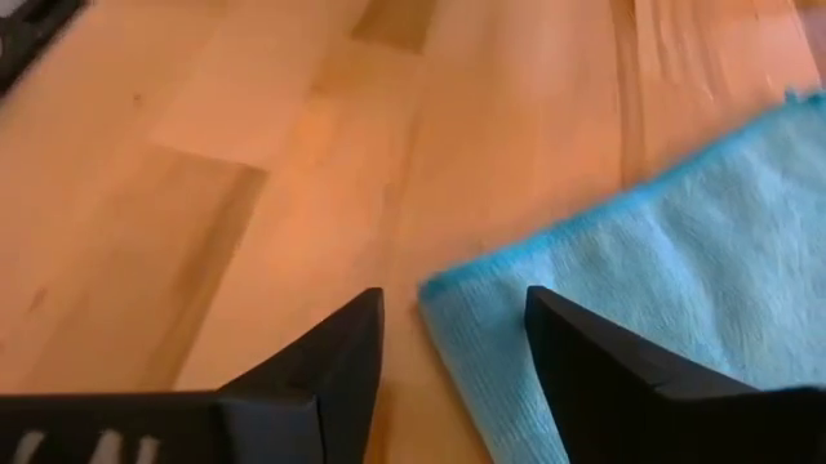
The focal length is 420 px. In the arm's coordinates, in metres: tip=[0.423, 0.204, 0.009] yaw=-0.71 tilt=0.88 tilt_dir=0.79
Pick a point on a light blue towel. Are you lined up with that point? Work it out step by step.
Light blue towel: pixel (692, 259)
Going straight down, the gripper lands at: (450, 319)
Offset right in the picture ≈ 0.083 m
Offset up in the picture ≈ 0.024 m
Picture right, in the arm's axes = (cos(yaw), sin(yaw)) = (cos(-0.71), sin(-0.71)) = (0.758, -0.652)
Picture up, in the arm's axes = (-sin(yaw), cos(yaw)) = (0.652, 0.758)
Move = offset right * picture right + offset up * picture up = 0.083 * (0.758, -0.652) + 0.024 * (0.652, 0.758) = (0.079, -0.036) m
Goal = tip + move = (0.423, 0.204) + (0.079, -0.036) = (0.502, 0.168) m
Length of the move = sqrt(0.079^2 + (-0.036)^2) = 0.087 m
Lined up (within 0.02 m)? 0.087 >= 0.02, so no
